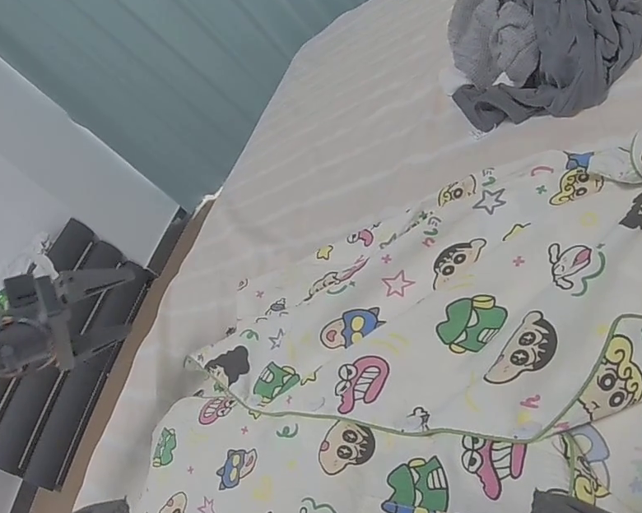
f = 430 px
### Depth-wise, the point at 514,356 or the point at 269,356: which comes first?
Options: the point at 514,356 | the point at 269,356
the point at 514,356

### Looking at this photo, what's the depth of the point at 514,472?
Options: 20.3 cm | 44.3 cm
20.3 cm

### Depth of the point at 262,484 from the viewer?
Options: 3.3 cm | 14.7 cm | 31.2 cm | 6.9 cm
31.2 cm

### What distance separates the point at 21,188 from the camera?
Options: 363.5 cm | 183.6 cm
183.6 cm

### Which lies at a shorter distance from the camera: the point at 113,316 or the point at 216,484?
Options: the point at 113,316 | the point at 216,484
the point at 216,484

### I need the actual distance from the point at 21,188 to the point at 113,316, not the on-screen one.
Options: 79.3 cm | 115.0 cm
79.3 cm

